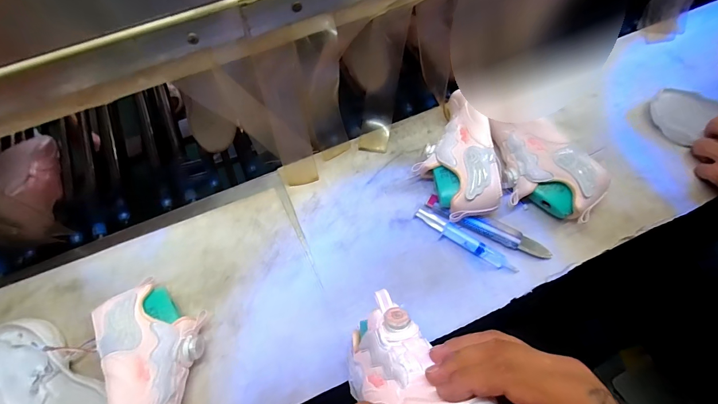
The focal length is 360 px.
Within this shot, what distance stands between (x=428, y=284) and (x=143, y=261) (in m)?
0.37

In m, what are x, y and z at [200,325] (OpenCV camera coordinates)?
(-0.181, 0.141, 0.408)

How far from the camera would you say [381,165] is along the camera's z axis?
20.25 inches

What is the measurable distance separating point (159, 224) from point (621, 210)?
2.036ft

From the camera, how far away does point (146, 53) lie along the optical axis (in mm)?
313

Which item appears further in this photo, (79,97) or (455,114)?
(455,114)

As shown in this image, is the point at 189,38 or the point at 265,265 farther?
the point at 265,265

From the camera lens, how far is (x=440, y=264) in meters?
0.45

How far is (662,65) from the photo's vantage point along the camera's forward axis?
22.55 inches

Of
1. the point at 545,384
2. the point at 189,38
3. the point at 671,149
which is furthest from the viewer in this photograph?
the point at 671,149

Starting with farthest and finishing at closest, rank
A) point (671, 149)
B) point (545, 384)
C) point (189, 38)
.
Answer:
point (671, 149) → point (189, 38) → point (545, 384)

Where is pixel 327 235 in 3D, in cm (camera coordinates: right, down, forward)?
(-4.1, 4.4, 46.7)

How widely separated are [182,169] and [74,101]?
263mm

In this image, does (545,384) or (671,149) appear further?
(671,149)

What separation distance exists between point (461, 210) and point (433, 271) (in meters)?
0.08

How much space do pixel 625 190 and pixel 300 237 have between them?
0.44 m

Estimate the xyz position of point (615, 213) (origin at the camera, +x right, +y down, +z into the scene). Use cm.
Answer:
(33.7, 1.6, 46.5)

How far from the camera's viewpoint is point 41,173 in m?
0.53

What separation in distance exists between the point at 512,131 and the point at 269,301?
376 mm

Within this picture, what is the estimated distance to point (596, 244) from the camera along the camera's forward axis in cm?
45.2

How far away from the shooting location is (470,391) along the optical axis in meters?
0.23

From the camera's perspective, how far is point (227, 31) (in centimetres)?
32.6

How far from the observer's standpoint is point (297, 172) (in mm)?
493
